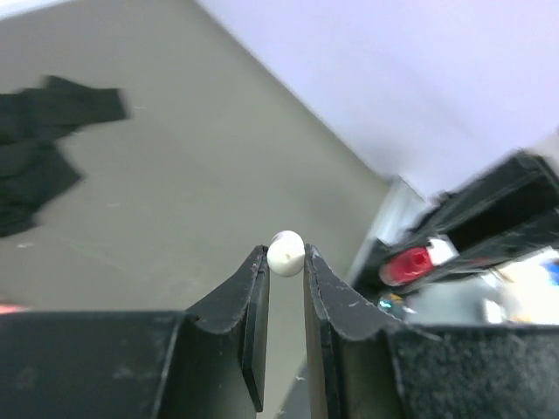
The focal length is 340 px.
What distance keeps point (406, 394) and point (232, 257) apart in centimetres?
52.9

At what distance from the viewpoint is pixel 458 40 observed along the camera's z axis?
59.3 cm

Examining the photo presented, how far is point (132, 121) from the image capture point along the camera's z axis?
55.6 cm

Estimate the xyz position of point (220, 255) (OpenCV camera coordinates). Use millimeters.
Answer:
(-100, 71, 538)

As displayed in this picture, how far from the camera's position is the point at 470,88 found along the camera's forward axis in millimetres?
635

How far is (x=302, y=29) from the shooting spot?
716 millimetres

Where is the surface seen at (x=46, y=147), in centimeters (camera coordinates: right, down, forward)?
(-31.9, -8.3, 45.3)

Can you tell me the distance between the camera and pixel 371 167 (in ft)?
2.79

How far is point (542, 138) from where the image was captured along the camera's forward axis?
2.070ft

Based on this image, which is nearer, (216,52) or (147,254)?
(147,254)

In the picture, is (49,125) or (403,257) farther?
(49,125)

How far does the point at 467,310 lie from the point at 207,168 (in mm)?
646

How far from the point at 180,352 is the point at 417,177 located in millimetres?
848

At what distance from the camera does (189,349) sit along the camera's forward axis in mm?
42

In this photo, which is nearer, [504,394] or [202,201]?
[504,394]

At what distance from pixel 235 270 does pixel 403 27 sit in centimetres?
53.1

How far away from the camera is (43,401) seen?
0.097 feet

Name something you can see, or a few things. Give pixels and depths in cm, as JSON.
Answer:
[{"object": "small white cap", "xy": [286, 251], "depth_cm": 12.8}]
